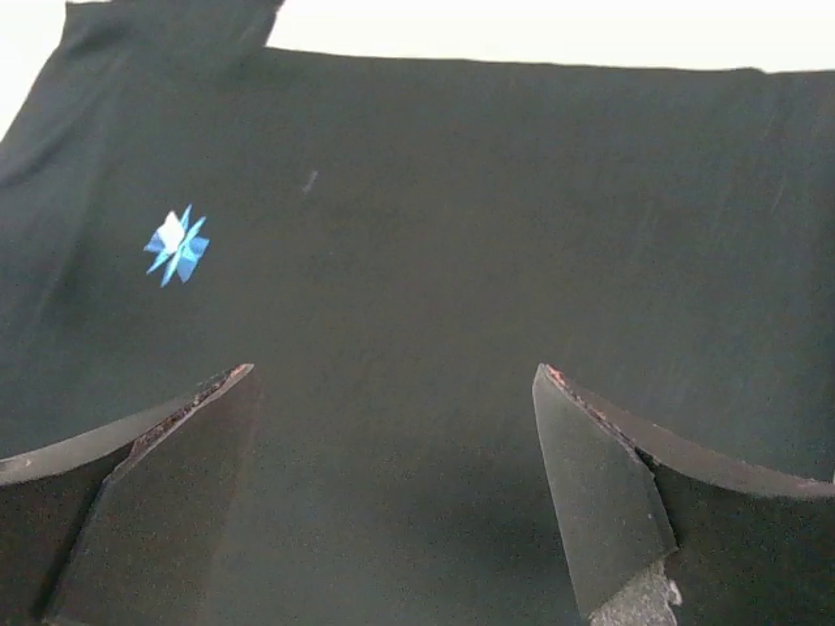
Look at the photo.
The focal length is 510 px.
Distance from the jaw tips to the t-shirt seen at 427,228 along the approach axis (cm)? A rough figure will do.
19 centimetres.
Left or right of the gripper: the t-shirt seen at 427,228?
Right.
